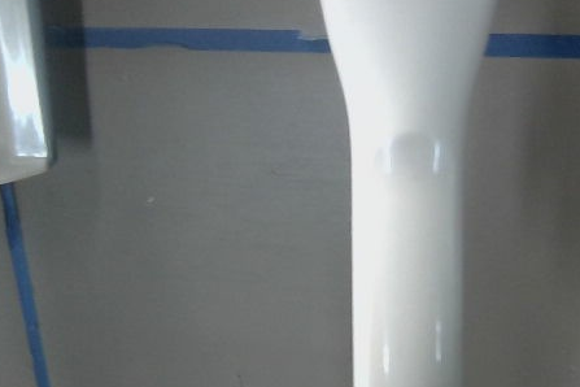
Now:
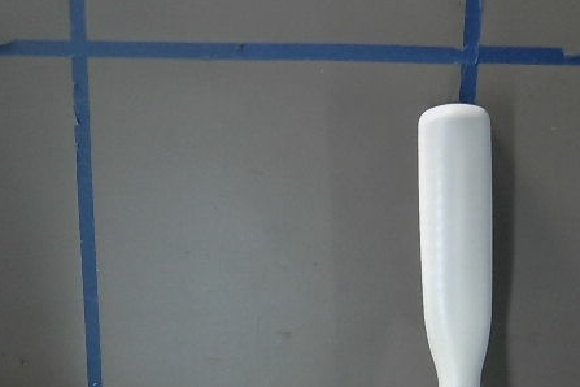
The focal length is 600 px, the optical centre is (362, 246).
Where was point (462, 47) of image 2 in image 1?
out of view
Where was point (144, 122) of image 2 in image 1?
[519, 141]
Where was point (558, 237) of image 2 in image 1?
out of view
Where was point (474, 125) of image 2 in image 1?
out of view
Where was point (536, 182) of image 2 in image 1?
out of view
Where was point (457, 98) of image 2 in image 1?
out of view
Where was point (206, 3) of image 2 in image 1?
out of view
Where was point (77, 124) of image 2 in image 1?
hidden
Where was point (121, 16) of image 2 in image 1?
out of view
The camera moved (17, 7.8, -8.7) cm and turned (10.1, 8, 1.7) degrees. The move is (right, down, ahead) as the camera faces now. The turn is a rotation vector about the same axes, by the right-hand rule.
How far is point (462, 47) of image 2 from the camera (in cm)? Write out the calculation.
Same point in image 1: out of view, so can't triangulate
Estimated depth ≈ 35.9 cm
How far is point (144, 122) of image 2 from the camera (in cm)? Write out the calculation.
Same point in image 1: (519, 141)
Lens distortion: small
Without the rotation = (519, 141) rotated by (-10.1, -8, -1.7) degrees = (429, 246)
Shift in x = 429 - 144 = 285 px
Pixels from centre = 429 - 362 = 67 px
Depth = (focal length · move right - pixels from centre · move ahead) / shift = (600 · 17 - 67 · (-8.7)) / 285 = (10200 - (-582.9)) / 285 = 10782.9 / 285 = 37.8 cm
